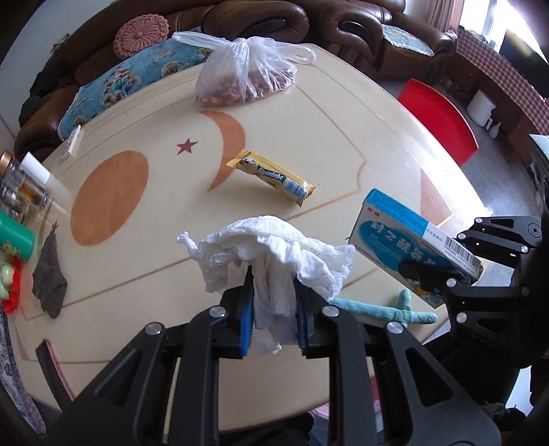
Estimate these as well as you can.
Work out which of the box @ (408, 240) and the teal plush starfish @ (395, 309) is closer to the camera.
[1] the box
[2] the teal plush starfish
1

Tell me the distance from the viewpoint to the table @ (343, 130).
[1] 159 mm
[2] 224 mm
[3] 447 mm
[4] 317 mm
4

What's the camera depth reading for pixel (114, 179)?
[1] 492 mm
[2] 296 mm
2

